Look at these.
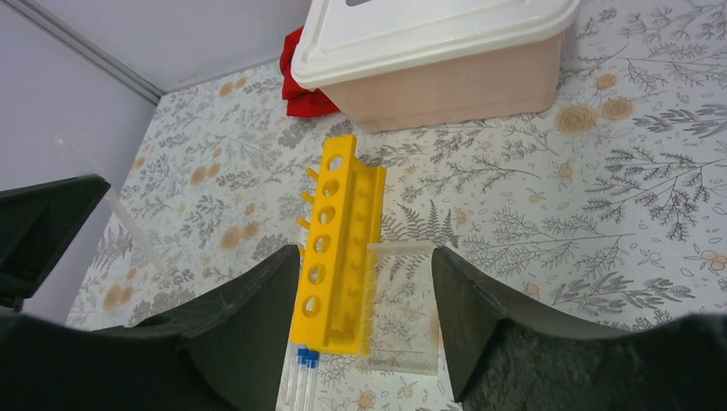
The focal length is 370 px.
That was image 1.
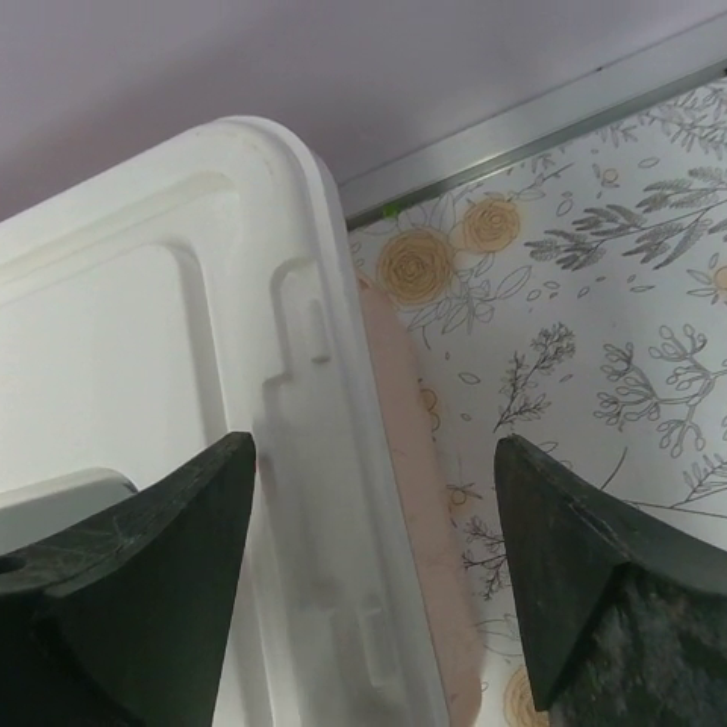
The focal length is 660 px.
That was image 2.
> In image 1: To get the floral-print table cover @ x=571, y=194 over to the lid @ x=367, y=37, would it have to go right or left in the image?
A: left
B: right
A: left
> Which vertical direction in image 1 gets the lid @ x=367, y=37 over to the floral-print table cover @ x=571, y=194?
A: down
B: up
A: down
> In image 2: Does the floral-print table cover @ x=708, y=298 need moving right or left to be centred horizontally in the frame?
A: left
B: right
A: left
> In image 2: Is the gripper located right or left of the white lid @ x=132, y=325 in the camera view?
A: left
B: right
B: right
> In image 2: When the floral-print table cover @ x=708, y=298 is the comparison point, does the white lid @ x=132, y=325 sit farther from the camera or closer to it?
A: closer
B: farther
A: closer
